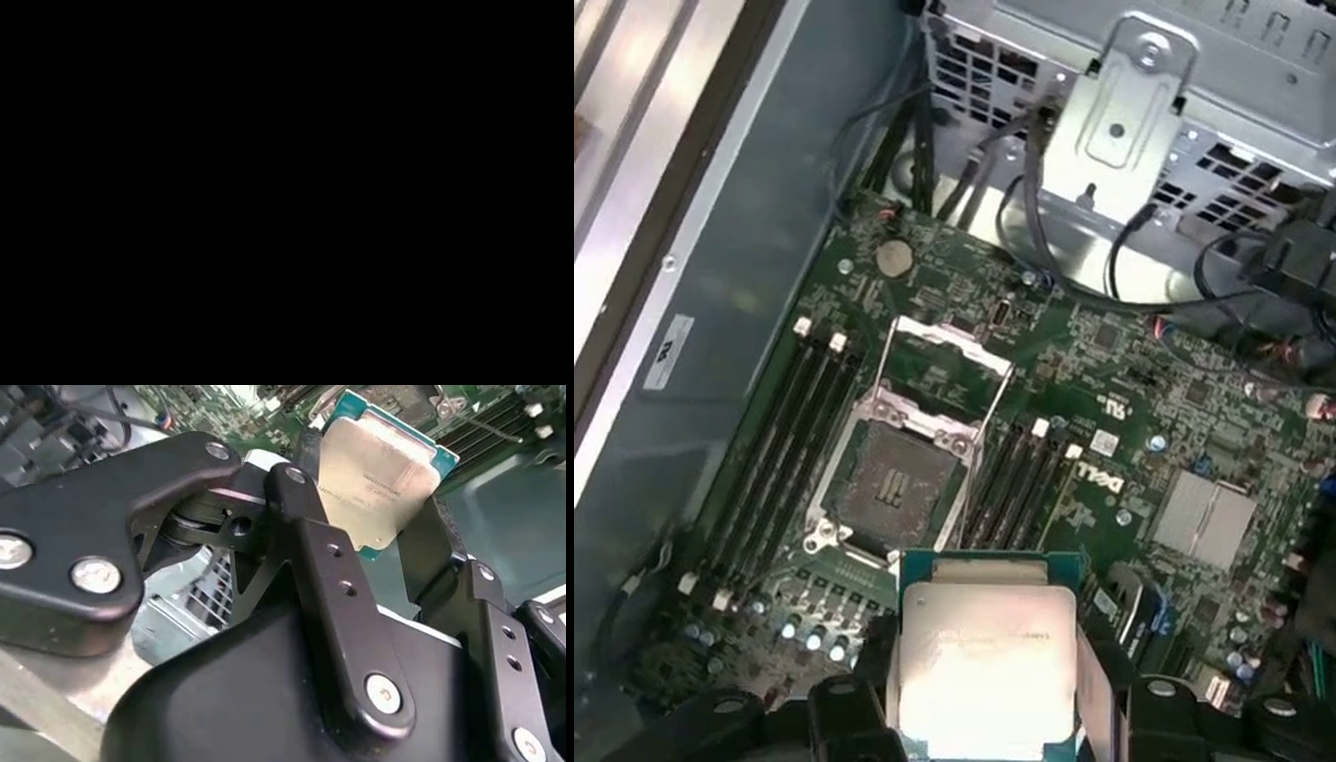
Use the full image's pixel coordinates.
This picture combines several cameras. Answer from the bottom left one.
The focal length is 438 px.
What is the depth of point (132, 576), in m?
0.065
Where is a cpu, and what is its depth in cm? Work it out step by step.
Pixel: (379, 474)
Edge pixels: (319, 447), (417, 508)
Apparent size = sqrt((417 - 319)**2 + (508 - 447)**2) = 115 px
Physical size ~ 4.1 cm
Distance = focal length * physical size / apparent size = 438 * 4.1 / 115 = 15.6 cm
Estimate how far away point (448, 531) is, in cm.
13.5
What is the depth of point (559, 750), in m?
0.092
